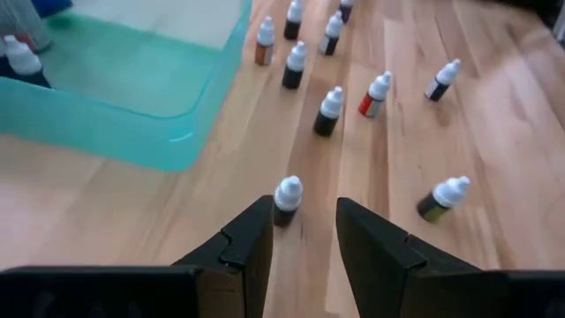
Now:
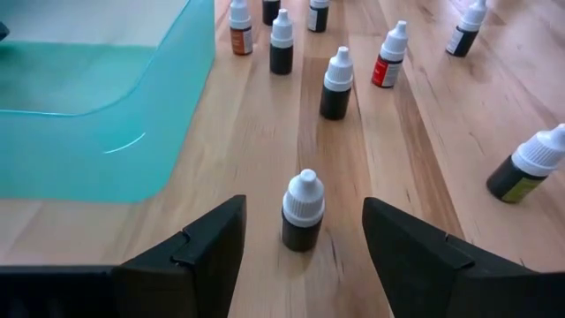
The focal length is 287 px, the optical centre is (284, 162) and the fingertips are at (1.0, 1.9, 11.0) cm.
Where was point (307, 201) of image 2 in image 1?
[291, 195]
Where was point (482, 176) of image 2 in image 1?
[415, 199]
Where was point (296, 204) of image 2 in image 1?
[283, 196]
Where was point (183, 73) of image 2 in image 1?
[220, 84]
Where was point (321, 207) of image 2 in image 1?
[299, 200]
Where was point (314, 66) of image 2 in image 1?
[317, 86]
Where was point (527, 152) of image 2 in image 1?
[441, 189]
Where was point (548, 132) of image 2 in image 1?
[455, 180]
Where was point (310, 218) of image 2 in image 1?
[290, 206]
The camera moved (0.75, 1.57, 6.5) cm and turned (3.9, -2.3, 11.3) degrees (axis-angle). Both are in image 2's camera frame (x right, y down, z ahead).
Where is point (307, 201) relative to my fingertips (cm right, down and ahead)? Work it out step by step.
In image 1: (291, 195)
Lens distortion: small
Corrected for the turn = (291, 195) rotated by (-3.9, 2.3, -11.3) degrees = (311, 212)
Parallax in y = 212 - 201 = 11 px
Pixels from centre = 212 - 162 = 50 px
Depth = (focal length * move down - pixels from centre * move ahead) / parallax = (287 * 1.57 - 50 * 6.5) / 11 = (450.59 - 325) / 11 = 125.59 / 11 = 11.4 cm
Right of the camera = (x - centre x) * depth / focal length = (307 - 284) * 11.4 / 287 = 0.9 cm
Down from the camera = (y - centre y) * depth / focal length = (201 - 162) * 11.4 / 287 = 1.5 cm
From the fingertips = (right, down, depth) - fingertips = (0.9, 1.5, 11.4) - (1.0, 1.9, 11.0) = (-0.1, -0.4, 0.4) cm
If I closed now, would that point be between the fingertips? maybe
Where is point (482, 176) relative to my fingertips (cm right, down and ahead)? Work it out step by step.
In image 1: (415, 199)
Lens distortion: small
Corrected for the turn = (415, 199) rotated by (-3.9, 2.3, -11.3) degrees = (437, 191)
Parallax in x = 437 - 482 = -45 px
Pixels from centre = 437 - 284 = 153 px
Depth = (focal length * move right - pixels from centre * move ahead) / parallax = (287 * 0.75 - 153 * 6.5) / (-45) = (215.25 - 994.5) / (-45) = -779.25 / (-45) = 17.3 cm
Right of the camera ≈ 12.1 cm
Down from the camera ≈ 0.8 cm
From the fingertips = (right, down, depth) - fingertips = (12.1, 0.8, 17.3) - (1.0, 1.9, 11.0) = (11.1, -1.1, 6.3) cm
If I closed now, would that point be between the fingertips? no
